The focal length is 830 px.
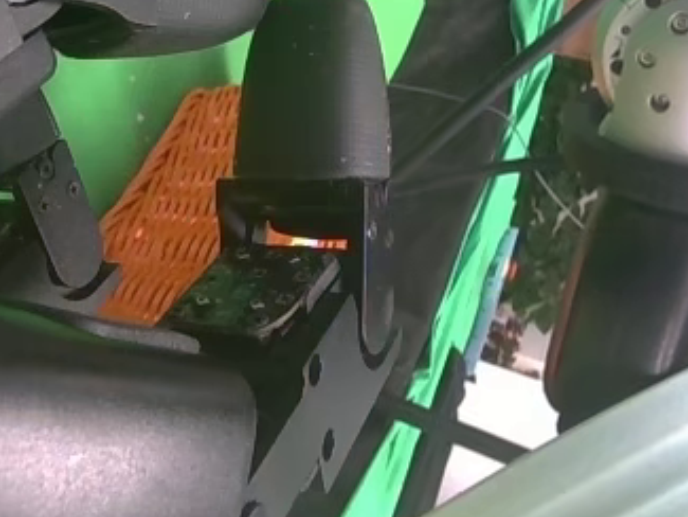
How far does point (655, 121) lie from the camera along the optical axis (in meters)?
0.245

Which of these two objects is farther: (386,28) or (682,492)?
(386,28)

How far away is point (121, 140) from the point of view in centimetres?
35.1

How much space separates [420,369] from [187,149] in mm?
655

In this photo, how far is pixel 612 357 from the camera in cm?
28.2

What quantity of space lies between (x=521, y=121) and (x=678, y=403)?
938 mm

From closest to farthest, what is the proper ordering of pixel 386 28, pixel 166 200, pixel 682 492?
pixel 682 492
pixel 166 200
pixel 386 28

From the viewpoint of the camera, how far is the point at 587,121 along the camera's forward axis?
0.268 meters

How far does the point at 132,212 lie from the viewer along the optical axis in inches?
13.77

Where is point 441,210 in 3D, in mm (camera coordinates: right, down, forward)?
(120, -61, 1047)

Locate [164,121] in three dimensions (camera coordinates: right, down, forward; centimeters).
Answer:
(-8.6, -6.5, 38.5)

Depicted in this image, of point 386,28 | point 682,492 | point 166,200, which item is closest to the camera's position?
point 682,492

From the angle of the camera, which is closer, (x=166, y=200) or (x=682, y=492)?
(x=682, y=492)

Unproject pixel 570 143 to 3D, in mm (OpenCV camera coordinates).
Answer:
(73, -38, 272)

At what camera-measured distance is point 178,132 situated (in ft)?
1.265

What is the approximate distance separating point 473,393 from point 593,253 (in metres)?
1.675

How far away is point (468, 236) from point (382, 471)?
31.6 centimetres

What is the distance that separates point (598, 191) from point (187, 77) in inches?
8.37

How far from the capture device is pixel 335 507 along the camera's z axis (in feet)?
2.865

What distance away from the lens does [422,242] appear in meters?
1.029

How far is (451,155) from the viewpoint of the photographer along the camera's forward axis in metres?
1.086

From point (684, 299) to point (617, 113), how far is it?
0.202 ft
